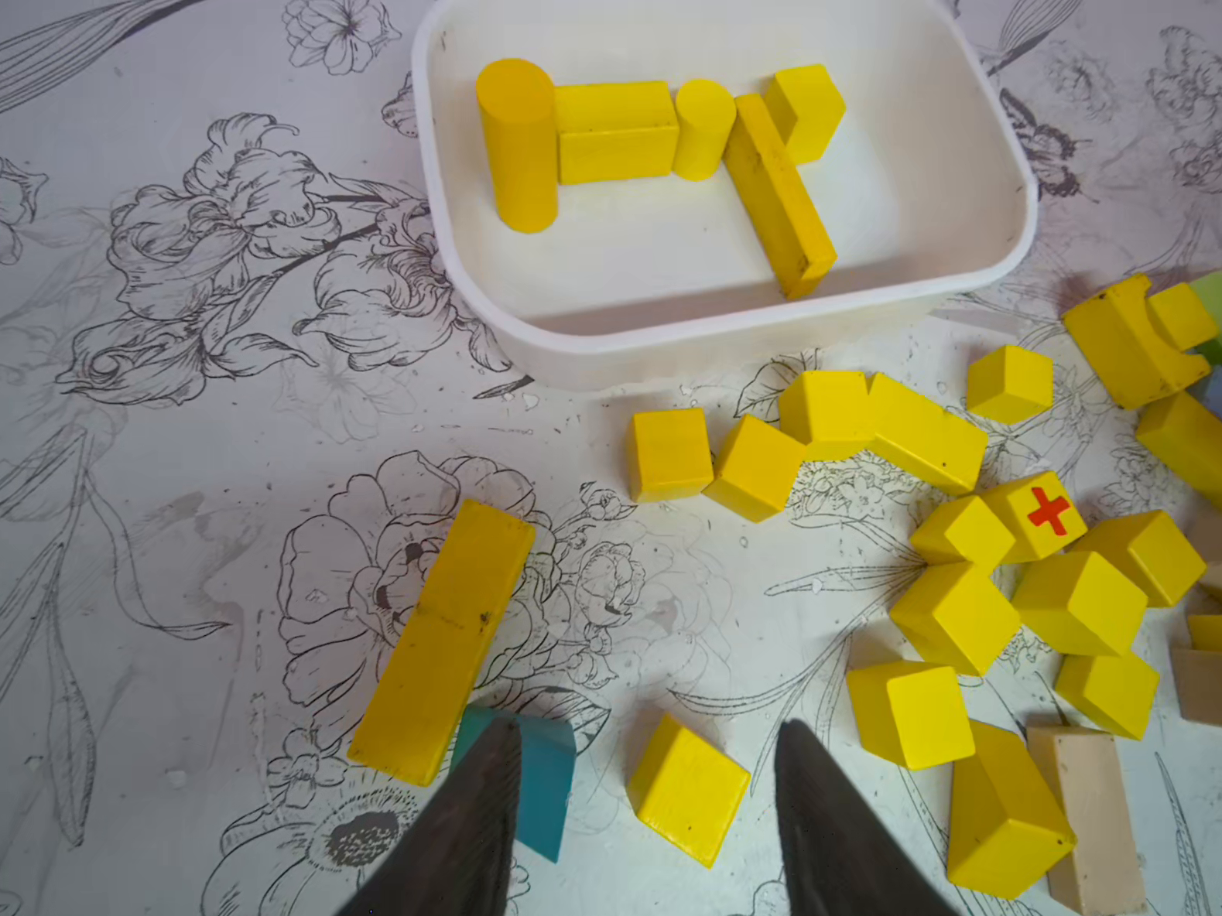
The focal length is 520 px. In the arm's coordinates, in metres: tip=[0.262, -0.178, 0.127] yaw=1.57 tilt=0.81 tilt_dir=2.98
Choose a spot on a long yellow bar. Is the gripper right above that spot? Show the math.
Long yellow bar: pixel (416, 706)
Going straight down, the gripper lands at: (601, 693)
Offset right in the picture ~ -0.065 m
Offset up in the picture ~ -0.002 m
Picture right, in the arm's axes = (cos(yaw), sin(yaw)) = (cos(1.57), sin(1.57)) = (0.001, 1.000)
Picture up, in the arm's axes = (-sin(yaw), cos(yaw)) = (-1.000, 0.001)
Move = offset right * picture right + offset up * picture up = -0.065 * (0.001, 1.000) + (-0.002) * (-1.000, 0.001) = (0.002, -0.065) m
Target = tip + move = (0.262, -0.178) + (0.002, -0.065) = (0.264, -0.243) m
Length of the move = sqrt(0.002**2 + (-0.065)**2) = 0.065 m
Lined up (within 0.02 m)? 0.065 >= 0.02, so no
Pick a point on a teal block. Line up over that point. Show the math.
Teal block: pixel (550, 748)
Going straight down, the gripper lands at: (601, 693)
Offset right in the picture ~ -0.018 m
Offset up in the picture ~ -0.013 m
Picture right, in the arm's axes = (cos(yaw), sin(yaw)) = (cos(1.57), sin(1.57)) = (0.001, 1.000)
Picture up, in the arm's axes = (-sin(yaw), cos(yaw)) = (-1.000, 0.001)
Move = offset right * picture right + offset up * picture up = -0.018 * (0.001, 1.000) + (-0.013) * (-1.000, 0.001) = (0.013, -0.018) m
Target = tip + move = (0.262, -0.178) + (0.013, -0.018) = (0.275, -0.196) m
Length of the move = sqrt(0.013**2 + (-0.018)**2) = 0.022 m
Already lined up (within 0.02 m)? 0.022 >= 0.02, so no
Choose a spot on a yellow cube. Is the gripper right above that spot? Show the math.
Yellow cube: pixel (685, 790)
Going straight down, the gripper lands at: (601, 693)
Offset right in the picture ~ 0.027 m
Offset up in the picture ~ -0.026 m
Picture right, in the arm's axes = (cos(yaw), sin(yaw)) = (cos(1.57), sin(1.57)) = (0.001, 1.000)
Picture up, in the arm's axes = (-sin(yaw), cos(yaw)) = (-1.000, 0.001)
Move = offset right * picture right + offset up * picture up = 0.027 * (0.001, 1.000) + (-0.026) * (-1.000, 0.001) = (0.026, 0.027) m
Target = tip + move = (0.262, -0.178) + (0.026, 0.027) = (0.288, -0.151) m
Length of the move = sqrt(0.026**2 + 0.027**2) = 0.037 m
Lined up (within 0.02 m)? 0.037 >= 0.02, so no
